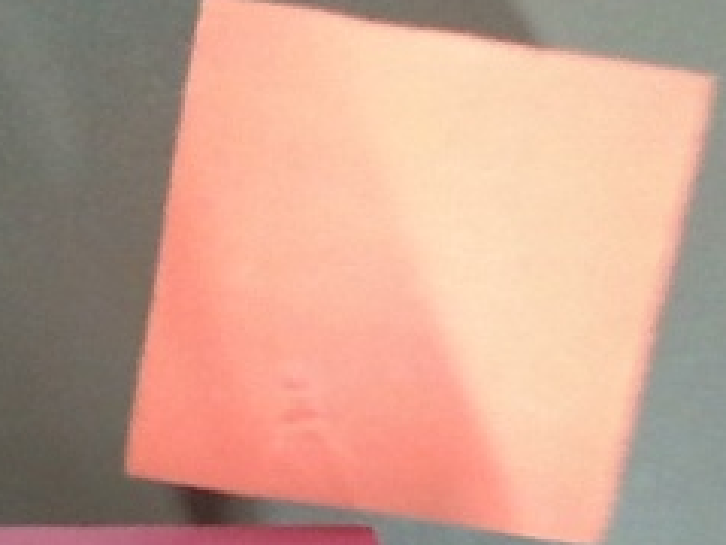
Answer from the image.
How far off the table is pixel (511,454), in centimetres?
Approximately 6.0 centimetres.
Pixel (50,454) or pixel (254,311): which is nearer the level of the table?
Pixel (50,454).
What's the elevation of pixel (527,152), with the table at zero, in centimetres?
Approximately 6.0 centimetres.
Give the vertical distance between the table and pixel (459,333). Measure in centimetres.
Approximately 6.0 centimetres.
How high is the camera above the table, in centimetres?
Approximately 20.0 centimetres.
